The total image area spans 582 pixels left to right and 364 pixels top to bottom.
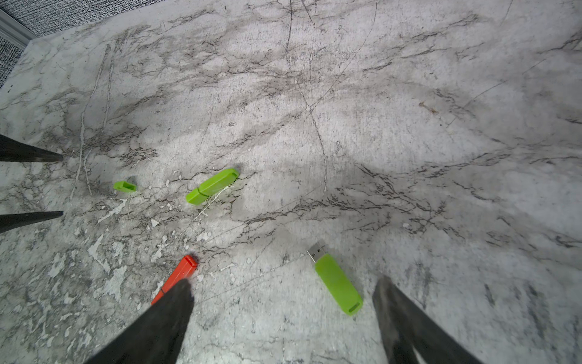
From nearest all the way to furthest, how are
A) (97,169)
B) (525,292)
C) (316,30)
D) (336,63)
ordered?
(525,292)
(336,63)
(316,30)
(97,169)

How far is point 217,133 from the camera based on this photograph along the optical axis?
272 mm

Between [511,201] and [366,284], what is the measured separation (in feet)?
0.435

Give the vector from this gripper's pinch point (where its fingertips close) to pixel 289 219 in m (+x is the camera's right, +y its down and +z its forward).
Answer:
(0.005, -0.010, 0.114)

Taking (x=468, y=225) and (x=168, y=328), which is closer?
(x=168, y=328)

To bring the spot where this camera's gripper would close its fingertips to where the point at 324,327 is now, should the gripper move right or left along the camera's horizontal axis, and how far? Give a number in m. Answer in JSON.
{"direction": "right", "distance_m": 0.033}

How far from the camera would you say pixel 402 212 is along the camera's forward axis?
183mm

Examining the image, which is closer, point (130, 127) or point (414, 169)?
point (414, 169)

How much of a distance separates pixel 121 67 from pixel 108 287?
36.4 centimetres

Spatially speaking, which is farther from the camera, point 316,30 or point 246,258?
point 316,30

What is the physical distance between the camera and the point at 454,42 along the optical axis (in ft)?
0.735

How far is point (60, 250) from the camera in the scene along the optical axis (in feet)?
0.908

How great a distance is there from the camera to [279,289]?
190mm

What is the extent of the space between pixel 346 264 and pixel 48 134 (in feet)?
1.810

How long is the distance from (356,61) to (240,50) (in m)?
0.175

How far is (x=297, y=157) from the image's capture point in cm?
22.9

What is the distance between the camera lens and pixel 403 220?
0.181m

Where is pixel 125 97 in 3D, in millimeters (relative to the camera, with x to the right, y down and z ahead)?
(-275, -127, 352)

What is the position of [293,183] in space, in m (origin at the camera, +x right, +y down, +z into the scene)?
(0.010, 0.006, 0.220)

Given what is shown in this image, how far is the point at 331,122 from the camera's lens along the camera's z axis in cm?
23.2

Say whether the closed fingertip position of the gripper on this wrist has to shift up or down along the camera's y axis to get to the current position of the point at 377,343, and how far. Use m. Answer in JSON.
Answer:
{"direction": "down", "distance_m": 0.071}

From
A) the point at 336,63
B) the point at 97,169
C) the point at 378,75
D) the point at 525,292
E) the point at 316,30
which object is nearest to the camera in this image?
the point at 525,292

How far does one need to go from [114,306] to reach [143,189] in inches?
5.06

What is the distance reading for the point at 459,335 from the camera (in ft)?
0.485

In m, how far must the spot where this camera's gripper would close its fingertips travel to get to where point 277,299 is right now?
0.107

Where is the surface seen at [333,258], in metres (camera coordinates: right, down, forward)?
(0.043, 0.067, 0.179)

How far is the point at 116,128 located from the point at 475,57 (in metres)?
0.490
